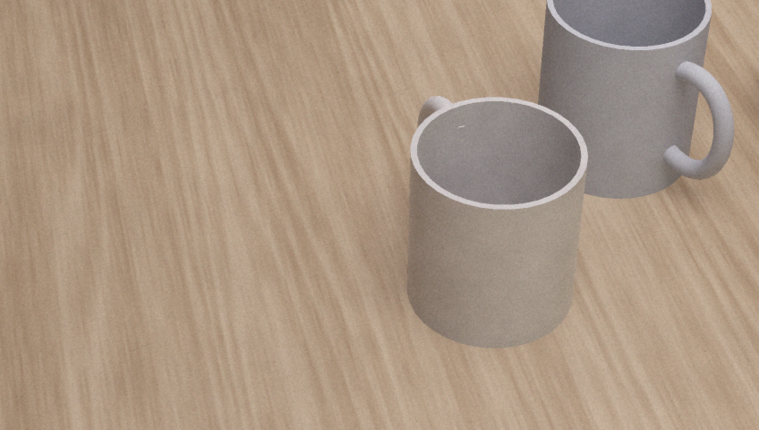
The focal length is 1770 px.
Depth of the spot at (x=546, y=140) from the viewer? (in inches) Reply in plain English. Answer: Close to 32.9 in.
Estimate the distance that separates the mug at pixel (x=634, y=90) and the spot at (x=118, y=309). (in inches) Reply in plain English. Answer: About 10.7 in.
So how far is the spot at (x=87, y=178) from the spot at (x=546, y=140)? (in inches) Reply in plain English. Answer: Straight line: 9.7 in.
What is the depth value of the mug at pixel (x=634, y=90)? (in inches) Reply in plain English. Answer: Approximately 34.1 in.
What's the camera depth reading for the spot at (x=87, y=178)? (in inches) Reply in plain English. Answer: Roughly 36.3 in.
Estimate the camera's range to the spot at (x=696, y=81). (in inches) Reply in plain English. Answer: 33.8 in, roughly.
